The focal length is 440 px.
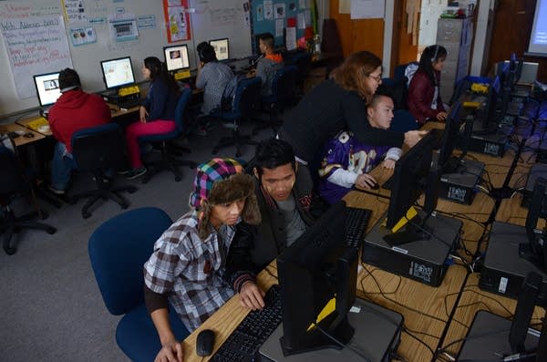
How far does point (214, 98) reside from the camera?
468 centimetres

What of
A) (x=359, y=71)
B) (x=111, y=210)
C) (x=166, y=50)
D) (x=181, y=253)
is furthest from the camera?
(x=166, y=50)

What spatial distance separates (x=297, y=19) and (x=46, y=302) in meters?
5.31

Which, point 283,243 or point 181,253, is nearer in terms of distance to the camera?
point 181,253

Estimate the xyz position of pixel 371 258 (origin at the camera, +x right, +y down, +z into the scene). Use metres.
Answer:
(0.38, 0.30, 1.68)

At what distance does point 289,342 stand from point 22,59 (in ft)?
12.1

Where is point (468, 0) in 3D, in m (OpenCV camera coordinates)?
(2.50, -2.32, 5.61)

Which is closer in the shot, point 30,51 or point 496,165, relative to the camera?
point 496,165

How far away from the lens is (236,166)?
6.47ft

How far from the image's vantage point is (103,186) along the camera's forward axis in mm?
3723

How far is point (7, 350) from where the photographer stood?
2.25 metres

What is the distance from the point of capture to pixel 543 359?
1020 mm

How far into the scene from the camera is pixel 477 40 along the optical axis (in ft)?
18.9

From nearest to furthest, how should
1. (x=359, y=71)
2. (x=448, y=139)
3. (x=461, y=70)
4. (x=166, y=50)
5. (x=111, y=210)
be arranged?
(x=448, y=139) → (x=359, y=71) → (x=111, y=210) → (x=166, y=50) → (x=461, y=70)

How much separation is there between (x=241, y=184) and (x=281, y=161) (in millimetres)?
243

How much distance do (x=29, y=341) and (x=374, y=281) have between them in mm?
1854

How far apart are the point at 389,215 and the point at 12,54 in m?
3.56

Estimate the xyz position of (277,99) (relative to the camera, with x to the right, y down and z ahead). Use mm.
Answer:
(48, -959, 5168)

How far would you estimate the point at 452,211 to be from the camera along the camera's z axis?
2078mm

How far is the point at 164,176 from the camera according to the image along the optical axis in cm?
425

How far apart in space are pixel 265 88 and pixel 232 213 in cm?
396

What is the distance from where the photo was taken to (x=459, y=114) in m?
2.12
